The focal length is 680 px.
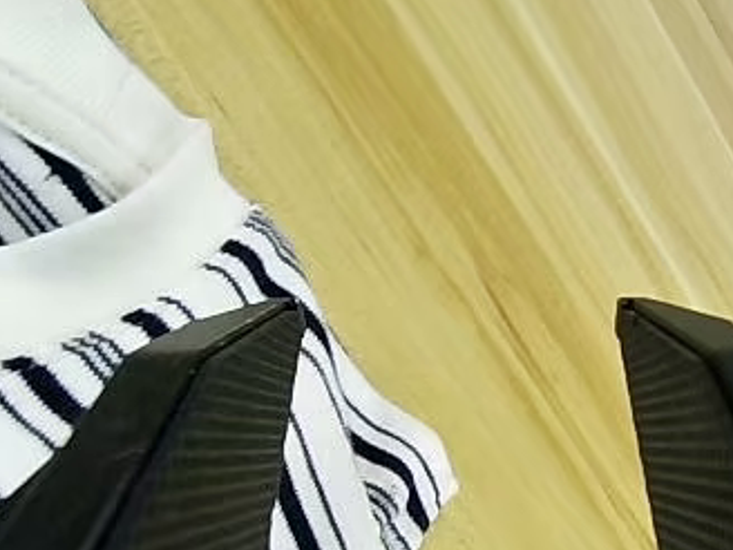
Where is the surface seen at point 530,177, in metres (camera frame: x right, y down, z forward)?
(0.058, -0.034, 0.233)

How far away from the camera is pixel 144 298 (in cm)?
13.8

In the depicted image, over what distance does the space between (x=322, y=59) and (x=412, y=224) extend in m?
0.052

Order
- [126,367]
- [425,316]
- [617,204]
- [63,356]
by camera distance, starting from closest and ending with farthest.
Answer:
[126,367], [63,356], [425,316], [617,204]

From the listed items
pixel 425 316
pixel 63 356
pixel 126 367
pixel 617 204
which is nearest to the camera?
pixel 126 367

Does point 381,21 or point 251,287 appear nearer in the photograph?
point 251,287

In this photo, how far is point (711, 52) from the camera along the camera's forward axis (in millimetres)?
387

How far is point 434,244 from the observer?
0.195 metres

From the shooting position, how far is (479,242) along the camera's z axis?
0.679 feet

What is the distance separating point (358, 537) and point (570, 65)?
21.1cm

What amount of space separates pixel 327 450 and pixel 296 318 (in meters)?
0.054

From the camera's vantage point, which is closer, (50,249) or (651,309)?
(651,309)

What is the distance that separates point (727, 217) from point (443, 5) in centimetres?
19.2

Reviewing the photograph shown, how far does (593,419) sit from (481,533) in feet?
0.203

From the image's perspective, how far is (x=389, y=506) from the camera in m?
0.156

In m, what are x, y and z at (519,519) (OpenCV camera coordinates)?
(0.041, 0.067, 0.180)

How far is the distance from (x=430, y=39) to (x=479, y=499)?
0.478ft

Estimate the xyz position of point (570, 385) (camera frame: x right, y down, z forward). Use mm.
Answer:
(65, 36, 210)

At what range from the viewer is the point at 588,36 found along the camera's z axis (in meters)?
0.292

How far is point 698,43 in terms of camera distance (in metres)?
0.377

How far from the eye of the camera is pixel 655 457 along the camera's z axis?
0.083m

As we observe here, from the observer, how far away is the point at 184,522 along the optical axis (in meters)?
0.068
